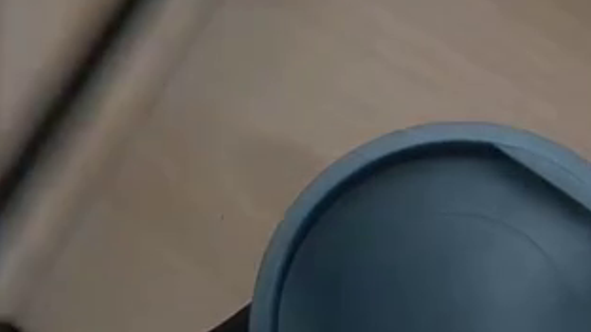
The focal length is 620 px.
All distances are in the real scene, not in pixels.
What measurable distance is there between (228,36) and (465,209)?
0.374ft

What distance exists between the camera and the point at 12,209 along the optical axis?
18.2 centimetres

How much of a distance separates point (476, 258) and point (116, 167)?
118 mm

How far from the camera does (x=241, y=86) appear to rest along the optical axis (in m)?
0.181

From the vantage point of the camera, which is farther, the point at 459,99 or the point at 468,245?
the point at 459,99

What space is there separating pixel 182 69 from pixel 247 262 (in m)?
0.058

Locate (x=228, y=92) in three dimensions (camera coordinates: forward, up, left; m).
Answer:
(0.181, 0.020, 0.018)

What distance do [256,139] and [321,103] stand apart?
21mm

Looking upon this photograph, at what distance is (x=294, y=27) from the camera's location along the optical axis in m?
0.184

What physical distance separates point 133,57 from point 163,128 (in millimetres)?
23

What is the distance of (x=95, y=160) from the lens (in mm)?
181

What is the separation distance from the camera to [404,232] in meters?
0.090

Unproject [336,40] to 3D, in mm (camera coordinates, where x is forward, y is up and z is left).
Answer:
(182, 36, -12)

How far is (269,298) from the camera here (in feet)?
0.289

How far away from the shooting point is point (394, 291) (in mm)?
89

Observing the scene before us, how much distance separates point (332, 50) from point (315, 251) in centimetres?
10.1

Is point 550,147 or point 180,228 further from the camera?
point 180,228

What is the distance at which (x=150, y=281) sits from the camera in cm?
17.0

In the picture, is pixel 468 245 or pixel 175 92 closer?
pixel 468 245

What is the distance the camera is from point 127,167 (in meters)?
0.179

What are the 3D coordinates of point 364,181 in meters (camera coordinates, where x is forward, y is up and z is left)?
(0.092, -0.002, -0.010)
